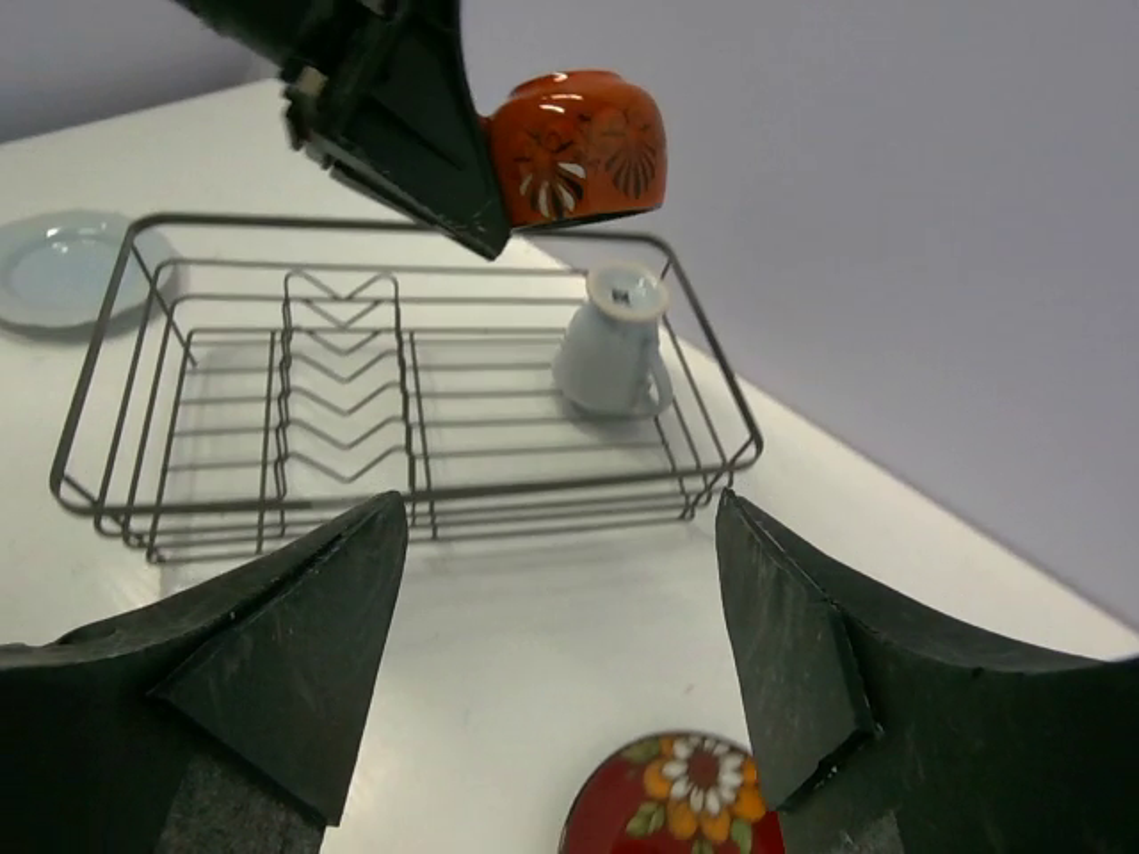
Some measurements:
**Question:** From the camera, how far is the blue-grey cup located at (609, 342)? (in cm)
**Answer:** From where the picture was taken, the blue-grey cup located at (609, 342) is about 53.6 cm away.

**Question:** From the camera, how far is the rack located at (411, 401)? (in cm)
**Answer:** From where the picture was taken, the rack located at (411, 401) is about 56.8 cm away.

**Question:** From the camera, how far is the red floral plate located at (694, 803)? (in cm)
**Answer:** From where the picture was taken, the red floral plate located at (694, 803) is about 40.8 cm away.

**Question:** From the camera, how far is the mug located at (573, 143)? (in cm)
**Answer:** From where the picture was taken, the mug located at (573, 143) is about 27.7 cm away.

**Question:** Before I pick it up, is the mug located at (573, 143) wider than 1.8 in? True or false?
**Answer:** true

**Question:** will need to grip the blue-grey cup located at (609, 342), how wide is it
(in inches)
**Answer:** The real width of the blue-grey cup located at (609, 342) is roughly 3.2 in.

